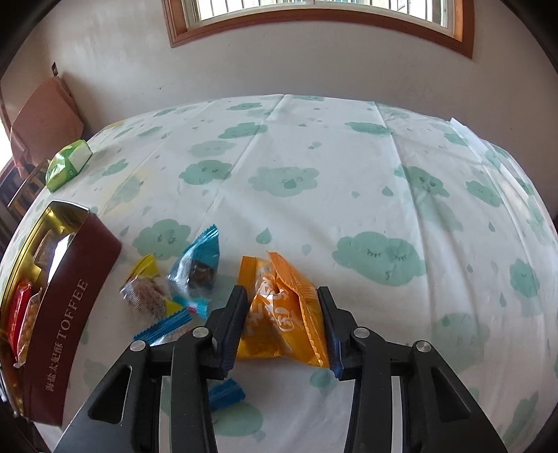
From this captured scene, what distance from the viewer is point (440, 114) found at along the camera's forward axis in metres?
0.703

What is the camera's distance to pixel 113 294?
138mm

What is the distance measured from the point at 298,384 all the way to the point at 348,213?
13.0 centimetres

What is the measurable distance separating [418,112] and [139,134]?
3.655 ft

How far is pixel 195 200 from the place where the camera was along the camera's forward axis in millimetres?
194

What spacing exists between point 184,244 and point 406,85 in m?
1.086

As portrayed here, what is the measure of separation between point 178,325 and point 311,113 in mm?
329

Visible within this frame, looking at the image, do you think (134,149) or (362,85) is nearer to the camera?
(134,149)

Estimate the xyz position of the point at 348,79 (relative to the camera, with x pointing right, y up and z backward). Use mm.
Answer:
(317, 717, -756)

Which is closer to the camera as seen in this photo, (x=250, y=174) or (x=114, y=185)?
(x=250, y=174)

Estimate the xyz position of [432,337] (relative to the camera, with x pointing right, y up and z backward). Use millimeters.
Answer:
(99, -65, -102)

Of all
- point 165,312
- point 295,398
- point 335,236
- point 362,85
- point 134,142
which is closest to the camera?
point 295,398

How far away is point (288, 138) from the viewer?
0.815 feet

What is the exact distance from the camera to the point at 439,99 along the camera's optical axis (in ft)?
2.110

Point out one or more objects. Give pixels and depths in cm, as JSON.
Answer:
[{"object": "cloud-print tablecloth", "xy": [349, 167], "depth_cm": 20.4}, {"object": "orange snack packet", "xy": [279, 314], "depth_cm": 8.9}]

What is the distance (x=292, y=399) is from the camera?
0.093 m

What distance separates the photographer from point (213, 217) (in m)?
0.178

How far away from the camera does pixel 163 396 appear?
0.093 meters
